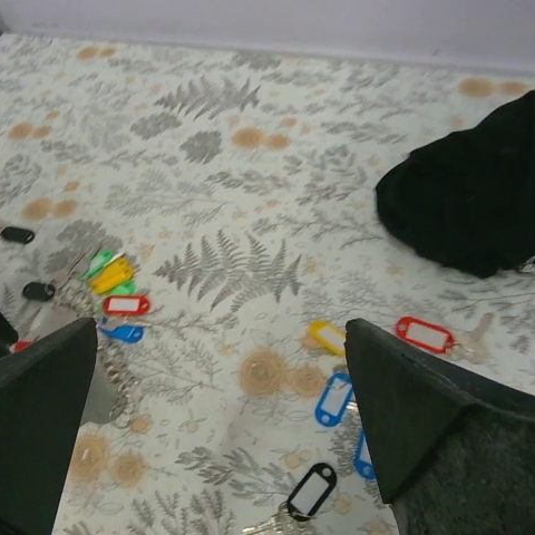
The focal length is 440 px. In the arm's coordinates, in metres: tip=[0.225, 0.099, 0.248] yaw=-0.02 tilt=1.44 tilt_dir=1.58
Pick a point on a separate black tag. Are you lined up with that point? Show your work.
Separate black tag: pixel (313, 489)
Going straight down, the gripper lands at: (282, 454)
Error right in the picture ≈ 0.022 m
Error up in the picture ≈ -0.027 m
Picture right, in the arm's axes = (cos(yaw), sin(yaw)) = (cos(-0.02), sin(-0.02)) = (1.000, -0.020)
Picture up, in the arm's axes = (-sin(yaw), cos(yaw)) = (0.020, 1.000)
Move = error right · picture right + error up · picture up = 0.022 · (1.000, -0.020) + (-0.027) · (0.020, 1.000) = (0.021, -0.027) m
Goal = tip + move = (0.225, 0.099) + (0.021, -0.027) = (0.246, 0.072) m
Length of the move = √(0.021² + (-0.027)²) = 0.034 m
Lined up (within 0.02 m)? 0.034 ≥ 0.02, so no
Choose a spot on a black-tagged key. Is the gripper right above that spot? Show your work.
Black-tagged key: pixel (36, 290)
Going straight down, the gripper lands at: (282, 454)
Error right in the picture ≈ -0.260 m
Error up in the picture ≈ 0.176 m
Picture right, in the arm's axes = (cos(yaw), sin(yaw)) = (cos(-0.02), sin(-0.02)) = (1.000, -0.020)
Picture up, in the arm's axes = (-sin(yaw), cos(yaw)) = (0.020, 1.000)
Move = error right · picture right + error up · picture up = -0.260 · (1.000, -0.020) + 0.176 · (0.020, 1.000) = (-0.256, 0.181) m
Goal = tip + move = (0.225, 0.099) + (-0.256, 0.181) = (-0.031, 0.280) m
Length of the move = √((-0.256)² + 0.181²) = 0.314 m
Lined up (within 0.02 m)? 0.314 ≥ 0.02, so no
